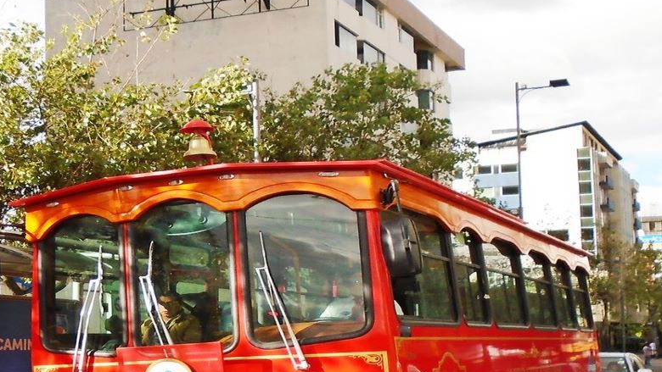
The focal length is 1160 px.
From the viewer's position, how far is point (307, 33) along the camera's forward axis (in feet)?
154

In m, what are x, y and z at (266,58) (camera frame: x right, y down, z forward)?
(-2.63, -5.16, 47.43)

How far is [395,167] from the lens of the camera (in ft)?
28.9

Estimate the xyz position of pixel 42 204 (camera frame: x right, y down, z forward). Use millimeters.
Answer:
(-2347, 140, 9257)

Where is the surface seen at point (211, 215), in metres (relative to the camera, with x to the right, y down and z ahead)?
(-0.88, 0.22, 8.60)

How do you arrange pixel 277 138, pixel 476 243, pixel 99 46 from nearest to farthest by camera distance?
pixel 476 243 → pixel 99 46 → pixel 277 138

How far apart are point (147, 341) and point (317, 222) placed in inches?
60.4

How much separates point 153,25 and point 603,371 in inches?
464

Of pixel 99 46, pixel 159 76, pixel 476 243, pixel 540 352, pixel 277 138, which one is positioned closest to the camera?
pixel 476 243

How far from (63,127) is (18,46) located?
5.03ft

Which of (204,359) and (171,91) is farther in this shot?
(171,91)

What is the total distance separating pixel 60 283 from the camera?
900cm

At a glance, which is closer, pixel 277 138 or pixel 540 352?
pixel 540 352

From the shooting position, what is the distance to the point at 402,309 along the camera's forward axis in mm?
8442

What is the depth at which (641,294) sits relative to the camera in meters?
69.4

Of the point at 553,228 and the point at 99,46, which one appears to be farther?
the point at 553,228

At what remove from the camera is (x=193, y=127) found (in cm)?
1080

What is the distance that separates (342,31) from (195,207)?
135 ft

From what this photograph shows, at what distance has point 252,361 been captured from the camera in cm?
817

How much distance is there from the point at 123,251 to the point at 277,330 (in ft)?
4.55

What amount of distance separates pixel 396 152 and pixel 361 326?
20747 mm

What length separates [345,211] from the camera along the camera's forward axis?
8401 mm

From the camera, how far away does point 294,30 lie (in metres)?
47.1
